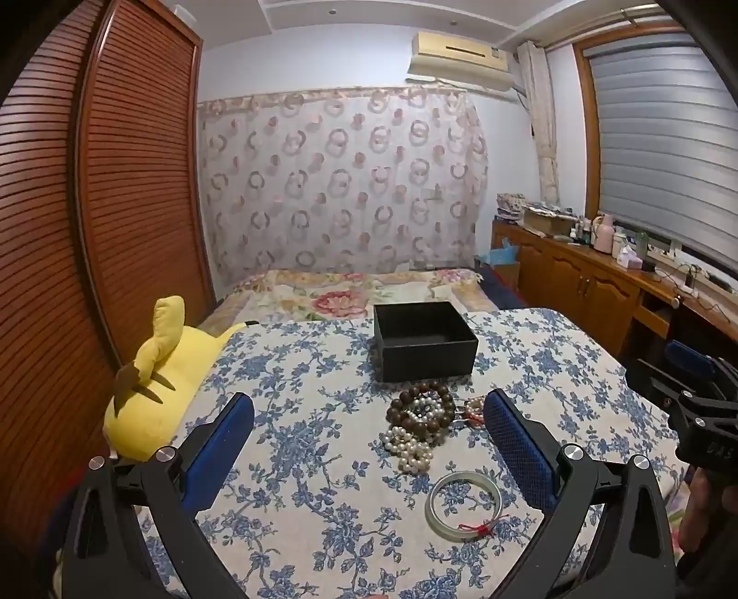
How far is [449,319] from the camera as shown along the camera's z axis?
0.457m

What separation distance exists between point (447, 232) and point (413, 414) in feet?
7.053

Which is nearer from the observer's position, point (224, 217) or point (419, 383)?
point (419, 383)

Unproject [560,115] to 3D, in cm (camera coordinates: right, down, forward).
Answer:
(153.8, -159.1, 145.4)

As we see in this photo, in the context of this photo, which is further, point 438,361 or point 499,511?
point 438,361

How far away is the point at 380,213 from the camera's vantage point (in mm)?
2126

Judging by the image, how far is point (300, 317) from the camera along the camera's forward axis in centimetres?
114.0

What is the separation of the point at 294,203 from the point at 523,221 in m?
1.742

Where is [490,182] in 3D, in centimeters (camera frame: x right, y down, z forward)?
(103.9, -112.8, 209.0)

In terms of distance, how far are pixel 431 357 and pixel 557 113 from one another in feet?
8.176

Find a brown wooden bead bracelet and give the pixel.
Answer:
(422,410)

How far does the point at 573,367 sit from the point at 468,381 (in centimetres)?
19.3

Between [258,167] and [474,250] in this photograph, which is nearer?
[258,167]

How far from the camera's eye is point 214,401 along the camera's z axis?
1.078 ft

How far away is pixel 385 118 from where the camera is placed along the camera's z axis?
1.802 m

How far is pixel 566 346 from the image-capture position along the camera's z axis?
41.8 centimetres

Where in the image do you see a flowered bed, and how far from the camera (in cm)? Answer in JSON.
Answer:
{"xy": [351, 290], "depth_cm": 140.2}

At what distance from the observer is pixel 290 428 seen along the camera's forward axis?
0.297 m

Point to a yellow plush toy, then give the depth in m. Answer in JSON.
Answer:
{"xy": [157, 383], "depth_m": 0.468}

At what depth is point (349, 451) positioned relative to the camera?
0.885 ft

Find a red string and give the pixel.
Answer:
(483, 530)

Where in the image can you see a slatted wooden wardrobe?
(116,184)
